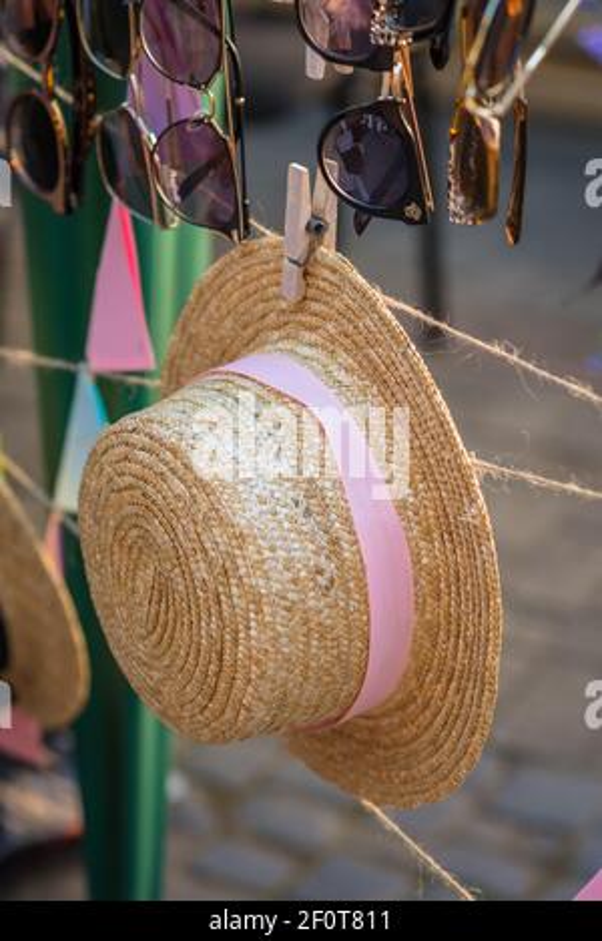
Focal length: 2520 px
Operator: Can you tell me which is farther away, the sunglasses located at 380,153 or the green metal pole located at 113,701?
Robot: the green metal pole
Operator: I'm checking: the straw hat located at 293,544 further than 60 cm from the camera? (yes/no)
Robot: yes
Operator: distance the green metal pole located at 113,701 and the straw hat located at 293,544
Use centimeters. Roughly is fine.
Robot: 45 cm
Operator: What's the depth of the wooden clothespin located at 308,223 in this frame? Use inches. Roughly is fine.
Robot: 51 in
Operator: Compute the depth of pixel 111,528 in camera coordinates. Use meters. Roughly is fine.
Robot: 1.35 m
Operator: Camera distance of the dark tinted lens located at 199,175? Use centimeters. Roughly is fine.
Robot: 132 cm
